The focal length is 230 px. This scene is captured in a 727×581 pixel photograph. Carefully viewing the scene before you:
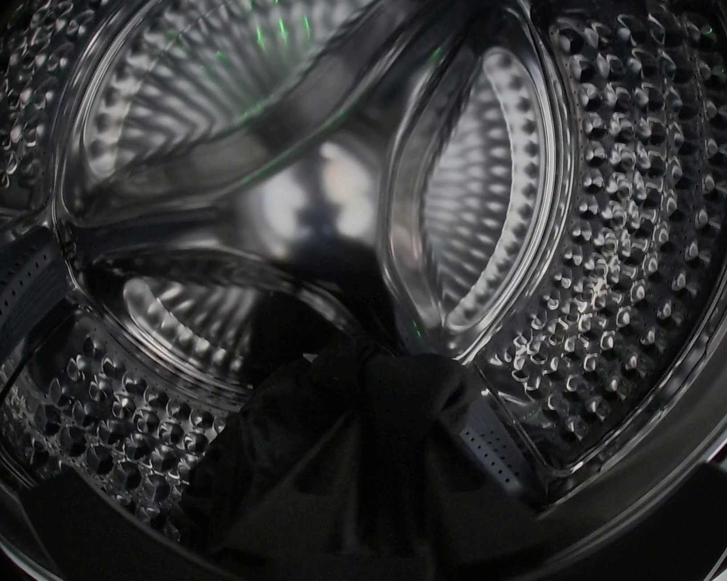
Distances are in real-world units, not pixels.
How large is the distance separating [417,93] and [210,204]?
0.143 metres

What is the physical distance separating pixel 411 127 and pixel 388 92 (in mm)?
26

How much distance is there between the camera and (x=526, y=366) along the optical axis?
225 millimetres

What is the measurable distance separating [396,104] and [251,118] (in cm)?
8.3

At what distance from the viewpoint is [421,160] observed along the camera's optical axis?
13.1 cm

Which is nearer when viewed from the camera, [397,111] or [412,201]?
[397,111]

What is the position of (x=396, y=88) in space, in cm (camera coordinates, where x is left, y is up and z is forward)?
(-1.7, 11.8, 10.7)

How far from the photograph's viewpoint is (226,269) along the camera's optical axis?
0.153 m

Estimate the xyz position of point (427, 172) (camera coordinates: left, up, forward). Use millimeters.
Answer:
(-41, 78, 137)

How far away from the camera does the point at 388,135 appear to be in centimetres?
11.9

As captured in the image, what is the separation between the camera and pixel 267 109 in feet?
0.331

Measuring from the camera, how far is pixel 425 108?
0.115m

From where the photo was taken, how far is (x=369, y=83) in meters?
0.103

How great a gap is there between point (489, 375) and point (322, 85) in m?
0.332

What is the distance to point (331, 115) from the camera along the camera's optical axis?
0.108 m

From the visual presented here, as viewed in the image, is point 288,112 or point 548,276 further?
point 548,276

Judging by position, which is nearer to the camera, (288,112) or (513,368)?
(288,112)
